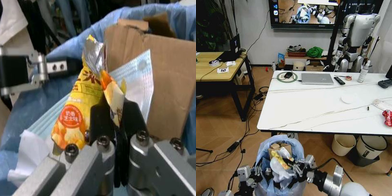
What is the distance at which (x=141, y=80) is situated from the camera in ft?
0.555

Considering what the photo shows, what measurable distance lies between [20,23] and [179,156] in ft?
2.595

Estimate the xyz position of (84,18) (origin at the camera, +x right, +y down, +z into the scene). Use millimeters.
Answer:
(-190, -832, 2166)

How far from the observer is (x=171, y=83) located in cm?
17.3

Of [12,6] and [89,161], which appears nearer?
[89,161]

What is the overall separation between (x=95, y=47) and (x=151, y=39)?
3.33 inches

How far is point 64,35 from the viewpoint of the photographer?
9.148 ft

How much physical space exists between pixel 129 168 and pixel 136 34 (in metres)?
0.136

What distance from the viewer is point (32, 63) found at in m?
0.195

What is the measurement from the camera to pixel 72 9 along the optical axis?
2.171 m

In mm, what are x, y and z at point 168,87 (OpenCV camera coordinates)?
(79, -8, 174)

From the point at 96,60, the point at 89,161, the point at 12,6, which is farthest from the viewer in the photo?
the point at 12,6

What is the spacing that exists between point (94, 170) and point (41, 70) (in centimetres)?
15.5

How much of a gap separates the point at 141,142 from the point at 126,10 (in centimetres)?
17.2

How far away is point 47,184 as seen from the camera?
6.7cm

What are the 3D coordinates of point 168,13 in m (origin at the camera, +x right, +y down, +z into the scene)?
(0.091, -0.082, 0.201)

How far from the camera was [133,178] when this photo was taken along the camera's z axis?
92 millimetres

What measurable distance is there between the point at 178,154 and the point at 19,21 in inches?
31.17

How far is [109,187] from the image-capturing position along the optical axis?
8.9cm

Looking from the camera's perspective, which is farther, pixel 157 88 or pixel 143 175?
pixel 157 88

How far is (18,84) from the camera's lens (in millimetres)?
184

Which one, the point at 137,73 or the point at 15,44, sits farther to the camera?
the point at 15,44

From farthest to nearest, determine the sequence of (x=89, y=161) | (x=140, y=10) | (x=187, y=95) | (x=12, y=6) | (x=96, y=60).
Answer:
(x=12, y=6)
(x=140, y=10)
(x=187, y=95)
(x=96, y=60)
(x=89, y=161)
